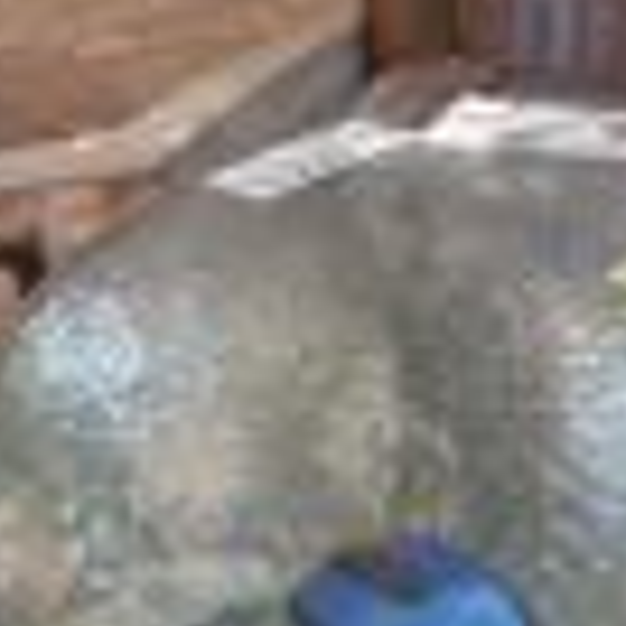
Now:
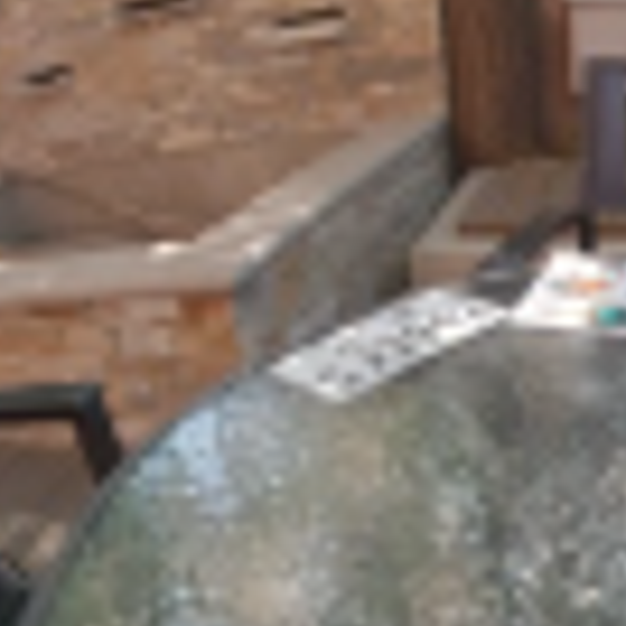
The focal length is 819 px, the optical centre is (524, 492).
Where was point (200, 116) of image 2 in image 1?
[119, 24]
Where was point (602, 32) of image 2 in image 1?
out of view
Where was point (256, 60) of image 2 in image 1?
out of view
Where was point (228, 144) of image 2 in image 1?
[145, 51]
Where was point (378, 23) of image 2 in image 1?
out of view
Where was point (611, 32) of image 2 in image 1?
out of view
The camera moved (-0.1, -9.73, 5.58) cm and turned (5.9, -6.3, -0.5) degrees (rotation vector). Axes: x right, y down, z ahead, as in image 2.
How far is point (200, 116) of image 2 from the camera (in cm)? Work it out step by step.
Same point in image 1: (119, 24)
Lens distortion: too large to triangulate
Depth ≈ 317.9 cm
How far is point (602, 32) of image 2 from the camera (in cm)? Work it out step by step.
Same point in image 1: out of view, so can't triangulate
Depth ≈ 284.6 cm
